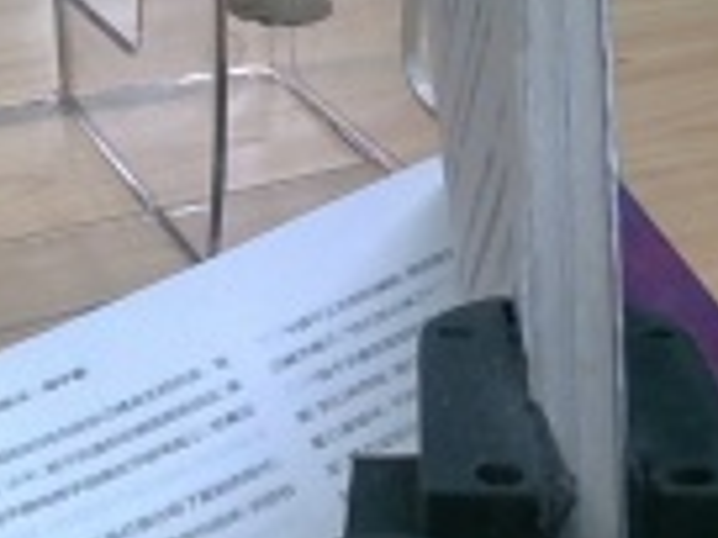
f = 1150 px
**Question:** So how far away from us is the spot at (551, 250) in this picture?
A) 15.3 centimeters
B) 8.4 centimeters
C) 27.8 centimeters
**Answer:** B

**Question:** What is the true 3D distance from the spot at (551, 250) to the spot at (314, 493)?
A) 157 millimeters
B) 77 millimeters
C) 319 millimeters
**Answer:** A

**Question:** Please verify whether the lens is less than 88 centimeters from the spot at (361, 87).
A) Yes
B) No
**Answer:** A

